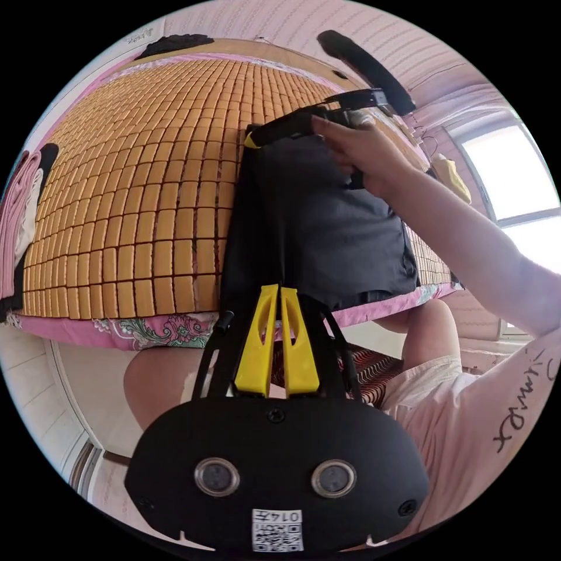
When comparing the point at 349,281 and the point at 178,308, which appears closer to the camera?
the point at 178,308

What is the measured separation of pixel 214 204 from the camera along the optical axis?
15.4 cm

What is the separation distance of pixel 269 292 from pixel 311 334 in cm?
4.5

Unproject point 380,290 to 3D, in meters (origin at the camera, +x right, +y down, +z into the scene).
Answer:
(0.154, 0.006, 0.231)

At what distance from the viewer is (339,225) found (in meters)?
0.200

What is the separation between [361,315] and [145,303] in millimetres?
286

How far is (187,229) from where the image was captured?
0.466 ft

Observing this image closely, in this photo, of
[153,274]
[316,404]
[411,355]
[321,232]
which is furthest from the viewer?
[411,355]

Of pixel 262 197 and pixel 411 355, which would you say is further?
pixel 411 355

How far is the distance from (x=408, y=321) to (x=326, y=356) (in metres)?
0.527

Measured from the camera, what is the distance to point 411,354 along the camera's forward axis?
314mm

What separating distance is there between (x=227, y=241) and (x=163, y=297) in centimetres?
8.2

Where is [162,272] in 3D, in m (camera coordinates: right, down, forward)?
(-0.112, -0.014, 0.131)

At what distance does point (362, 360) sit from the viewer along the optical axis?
1.216ft

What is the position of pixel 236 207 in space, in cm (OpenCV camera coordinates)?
(-4.8, -8.4, 15.9)

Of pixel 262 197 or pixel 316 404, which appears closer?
pixel 316 404

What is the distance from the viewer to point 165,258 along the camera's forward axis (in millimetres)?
132

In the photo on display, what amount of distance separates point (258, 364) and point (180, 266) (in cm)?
12.3

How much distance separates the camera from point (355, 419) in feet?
0.139

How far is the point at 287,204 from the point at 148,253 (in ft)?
0.509

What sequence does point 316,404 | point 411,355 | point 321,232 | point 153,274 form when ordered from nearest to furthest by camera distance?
1. point 316,404
2. point 153,274
3. point 321,232
4. point 411,355

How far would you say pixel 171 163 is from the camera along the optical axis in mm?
133

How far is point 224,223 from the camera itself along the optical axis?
15.7 cm
